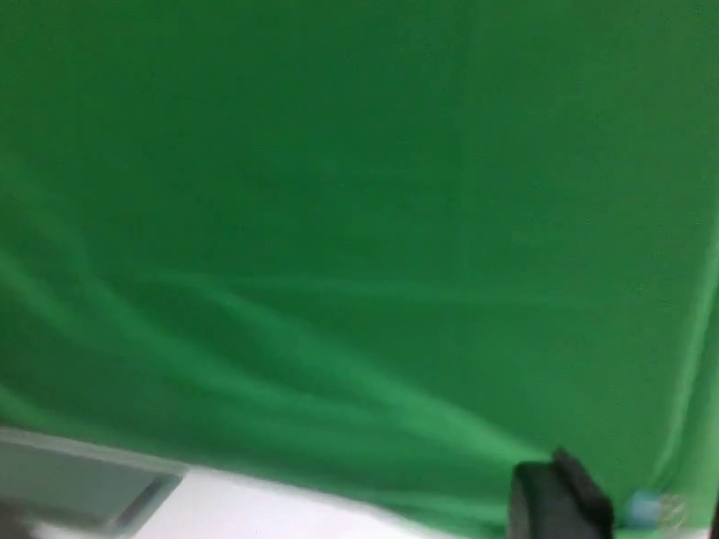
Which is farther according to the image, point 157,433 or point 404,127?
point 157,433

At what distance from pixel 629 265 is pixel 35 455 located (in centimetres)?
52.1

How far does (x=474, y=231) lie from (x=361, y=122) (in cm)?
12.0

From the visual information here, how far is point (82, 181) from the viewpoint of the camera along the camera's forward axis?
69.3 centimetres

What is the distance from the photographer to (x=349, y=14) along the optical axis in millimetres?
616

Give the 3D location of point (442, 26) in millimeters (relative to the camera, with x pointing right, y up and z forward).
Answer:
(60, 175, 605)

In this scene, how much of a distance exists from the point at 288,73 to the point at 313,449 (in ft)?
1.022

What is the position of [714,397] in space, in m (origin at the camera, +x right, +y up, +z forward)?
(0.276, -0.100, 0.647)

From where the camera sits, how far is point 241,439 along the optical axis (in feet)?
2.342

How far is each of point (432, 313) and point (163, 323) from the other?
23.4 cm

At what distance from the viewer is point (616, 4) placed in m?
0.580

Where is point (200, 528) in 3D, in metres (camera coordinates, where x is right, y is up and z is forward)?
(-0.126, -0.205, 0.642)

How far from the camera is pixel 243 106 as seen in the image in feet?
2.129

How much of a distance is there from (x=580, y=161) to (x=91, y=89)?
38.9 cm

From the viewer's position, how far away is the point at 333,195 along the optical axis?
0.652 m

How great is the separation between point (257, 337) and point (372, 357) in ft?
0.327

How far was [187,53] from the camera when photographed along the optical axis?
2.127 feet

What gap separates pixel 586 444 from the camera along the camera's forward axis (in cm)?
65.8

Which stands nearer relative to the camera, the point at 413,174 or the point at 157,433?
the point at 413,174

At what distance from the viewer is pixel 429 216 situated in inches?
25.25

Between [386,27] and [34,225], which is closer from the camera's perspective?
[386,27]
